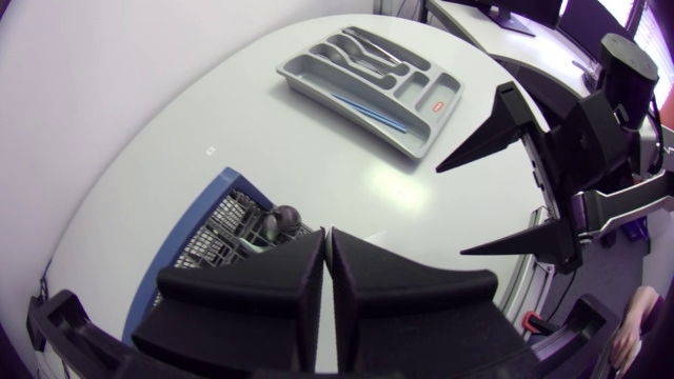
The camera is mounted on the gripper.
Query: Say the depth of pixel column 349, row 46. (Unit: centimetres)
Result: 56.4 centimetres
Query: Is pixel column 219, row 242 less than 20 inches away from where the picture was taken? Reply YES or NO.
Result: YES
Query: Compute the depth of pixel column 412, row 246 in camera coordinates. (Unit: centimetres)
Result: 34.5 centimetres
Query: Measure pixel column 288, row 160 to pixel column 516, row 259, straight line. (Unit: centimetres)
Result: 47.0 centimetres
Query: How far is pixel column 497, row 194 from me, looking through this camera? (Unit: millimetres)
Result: 377 millimetres
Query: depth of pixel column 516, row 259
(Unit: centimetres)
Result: 31.1 centimetres
